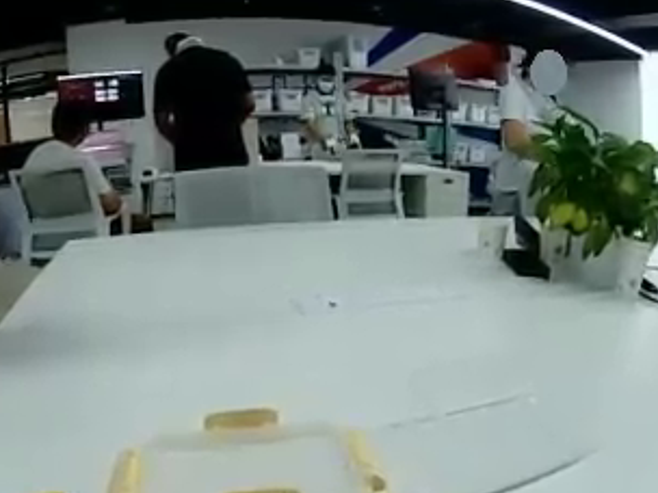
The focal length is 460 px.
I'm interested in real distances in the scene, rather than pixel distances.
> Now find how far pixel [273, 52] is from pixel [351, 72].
3.4 feet
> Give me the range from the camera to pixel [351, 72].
19.1 feet
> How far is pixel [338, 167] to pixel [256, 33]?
10.7 feet
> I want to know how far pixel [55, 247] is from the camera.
7.0 feet
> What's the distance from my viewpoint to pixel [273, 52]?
18.5 feet
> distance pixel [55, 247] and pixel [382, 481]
7.7 feet
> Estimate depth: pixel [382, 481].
1.0 feet
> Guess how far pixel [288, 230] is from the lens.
3.8 feet
